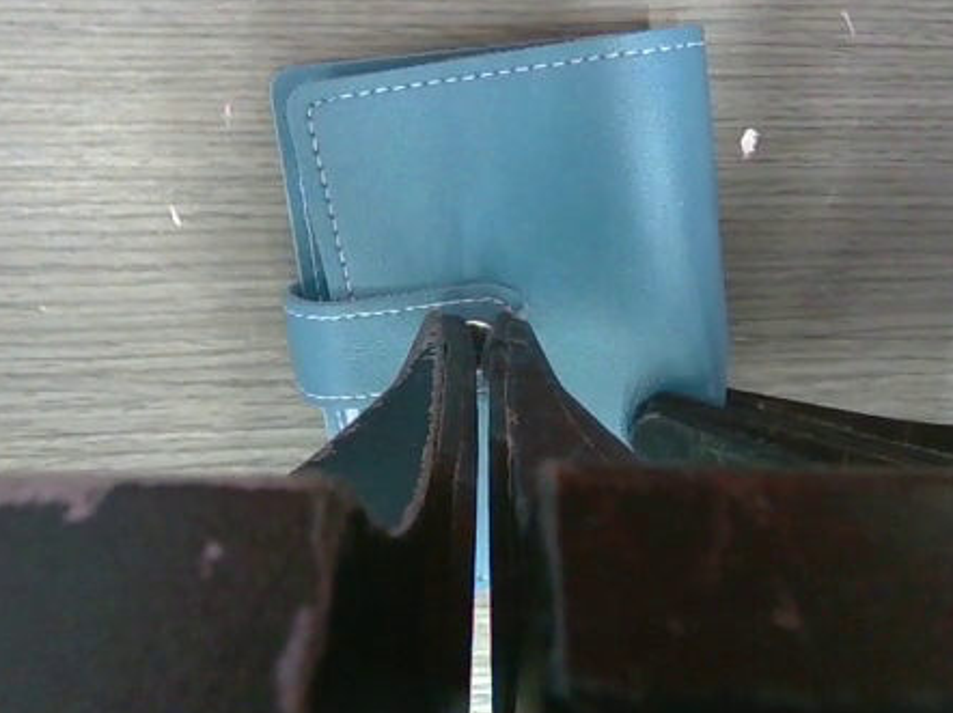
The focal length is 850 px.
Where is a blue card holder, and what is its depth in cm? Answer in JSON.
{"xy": [516, 194], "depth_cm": 14.7}
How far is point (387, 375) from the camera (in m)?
0.151
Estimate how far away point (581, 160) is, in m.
0.145
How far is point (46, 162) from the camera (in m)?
0.159
